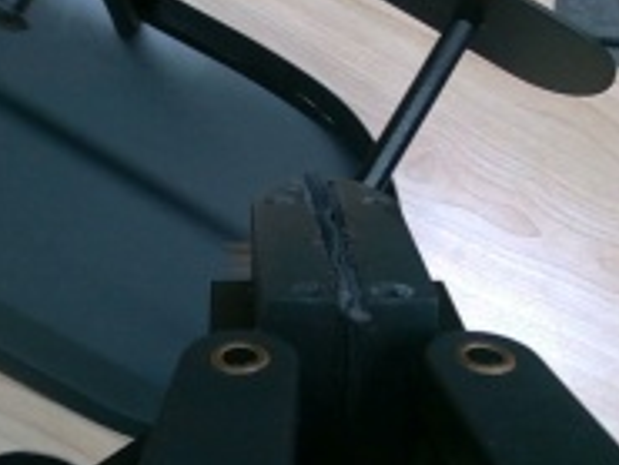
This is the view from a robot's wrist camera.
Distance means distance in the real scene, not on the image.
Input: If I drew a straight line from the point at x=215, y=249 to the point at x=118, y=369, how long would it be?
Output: About 6.1 centimeters, straight-line.
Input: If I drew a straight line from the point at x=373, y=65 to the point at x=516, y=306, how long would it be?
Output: About 11.9 centimeters, straight-line.
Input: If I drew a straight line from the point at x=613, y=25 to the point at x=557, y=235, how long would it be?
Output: About 10.1 centimeters, straight-line.
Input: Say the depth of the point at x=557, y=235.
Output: Depth: 32.1 centimeters.
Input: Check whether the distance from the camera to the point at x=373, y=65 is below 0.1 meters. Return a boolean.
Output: False
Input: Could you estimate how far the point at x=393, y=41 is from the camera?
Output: Around 31.8 centimeters.
